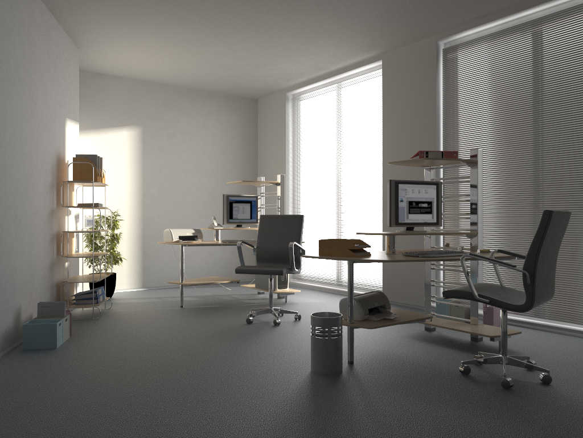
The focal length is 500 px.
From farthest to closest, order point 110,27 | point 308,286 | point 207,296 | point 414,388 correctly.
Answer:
point 308,286, point 207,296, point 110,27, point 414,388

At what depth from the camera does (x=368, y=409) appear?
264 centimetres

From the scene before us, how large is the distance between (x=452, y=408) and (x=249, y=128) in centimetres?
633

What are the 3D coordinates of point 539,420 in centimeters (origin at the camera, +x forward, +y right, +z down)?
(249, 122, 99)

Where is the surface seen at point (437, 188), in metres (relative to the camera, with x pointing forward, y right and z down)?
(4.16, 1.20, -0.25)

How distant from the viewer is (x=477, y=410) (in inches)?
103

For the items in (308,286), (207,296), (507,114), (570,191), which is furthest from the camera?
(308,286)

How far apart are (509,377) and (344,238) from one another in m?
3.71

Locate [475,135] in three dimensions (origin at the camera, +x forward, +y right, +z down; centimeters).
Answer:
(516, 188, -85)

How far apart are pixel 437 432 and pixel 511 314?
9.69 ft

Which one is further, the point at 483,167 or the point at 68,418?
the point at 483,167

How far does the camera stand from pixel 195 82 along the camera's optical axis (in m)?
7.38

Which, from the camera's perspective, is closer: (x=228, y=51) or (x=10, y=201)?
(x=10, y=201)

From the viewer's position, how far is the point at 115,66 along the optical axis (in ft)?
21.6

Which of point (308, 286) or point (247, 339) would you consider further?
point (308, 286)

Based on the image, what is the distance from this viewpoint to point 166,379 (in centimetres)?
314

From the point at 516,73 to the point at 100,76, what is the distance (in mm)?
5206

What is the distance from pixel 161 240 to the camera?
7.38m

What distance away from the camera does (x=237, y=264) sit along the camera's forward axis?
26.7 ft

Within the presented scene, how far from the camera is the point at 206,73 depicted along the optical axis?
689 centimetres

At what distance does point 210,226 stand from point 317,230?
175 centimetres

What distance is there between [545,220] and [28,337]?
371 cm

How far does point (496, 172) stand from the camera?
4.97m
